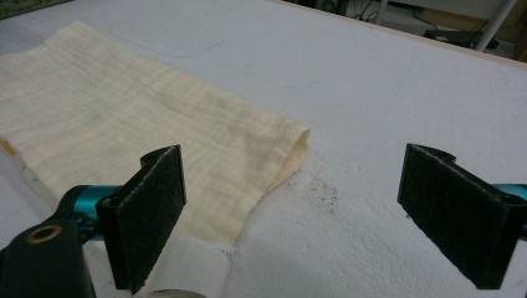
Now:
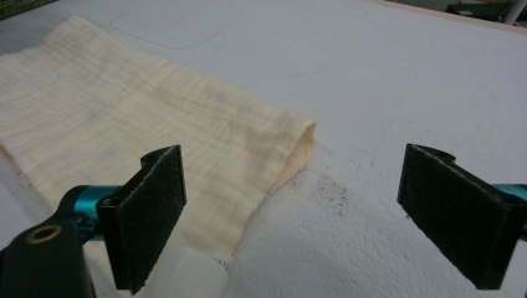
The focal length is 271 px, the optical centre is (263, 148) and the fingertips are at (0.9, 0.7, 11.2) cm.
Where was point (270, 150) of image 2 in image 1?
[268, 152]
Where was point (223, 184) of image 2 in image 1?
[224, 182]
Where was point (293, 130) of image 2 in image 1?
[290, 134]
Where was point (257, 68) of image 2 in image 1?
[254, 79]
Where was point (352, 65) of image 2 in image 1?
[340, 79]
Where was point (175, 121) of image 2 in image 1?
[177, 123]
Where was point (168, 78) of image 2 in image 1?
[170, 84]
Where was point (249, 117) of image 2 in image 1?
[248, 122]
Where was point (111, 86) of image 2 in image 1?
[113, 89]
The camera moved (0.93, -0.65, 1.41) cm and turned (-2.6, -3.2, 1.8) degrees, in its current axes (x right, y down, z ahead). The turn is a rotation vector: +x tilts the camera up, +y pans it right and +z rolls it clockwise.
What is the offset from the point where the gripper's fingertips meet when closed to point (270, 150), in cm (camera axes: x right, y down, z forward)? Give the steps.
In image 1: (268, 152)
Lens distortion: small
Corrected for the turn = (268, 152) rotated by (2.6, 3.2, -1.8) degrees = (283, 139)
Shift in x = 283 - 270 = 13 px
Pixels from centre = 283 - 263 = 20 px
Depth = (focal length · move right - pixels from centre · move ahead) / shift = (271 · 0.93 - 20 · 1.41) / 13 = (252.03 - 28.2) / 13 = 223.83 / 13 = 17.2 cm
Right of the camera = (x - centre x) · depth / focal length = (270 - 263) · 17.2 / 271 = 0.4 cm
Down from the camera = (y - centre y) · depth / focal length = (150 - 148) · 17.2 / 271 = 0.1 cm
Offset = (right, down, depth) - fingertips = (0.4, 0.1, 17.2) - (0.9, 0.7, 11.2) = (-0.5, -0.6, 6.0) cm
Between the fingers? no
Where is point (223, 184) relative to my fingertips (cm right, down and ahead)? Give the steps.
In image 1: (224, 182)
Lens distortion: small
Corrected for the turn = (224, 182) rotated by (2.6, 3.2, -1.8) degrees = (240, 170)
Shift in x = 240 - 223 = 17 px
Pixels from centre = 240 - 263 = -23 px
Depth = (focal length · move right - pixels from centre · move ahead) / shift = (271 · 0.93 - (-23) · 1.41) / 17 = (252.03 - (-32.43)) / 17 = 284.46 / 17 = 16.7 cm
Right of the camera = (x - centre x) · depth / focal length = (223 - 263) · 16.7 / 271 = -2.5 cm
Down from the camera = (y - centre y) · depth / focal length = (184 - 148) · 16.7 / 271 = 2.2 cm
Offset = (right, down, depth) - fingertips = (-2.5, 2.2, 16.7) - (0.9, 0.7, 11.2) = (-3.4, 1.5, 5.5) cm
Between the fingers? no
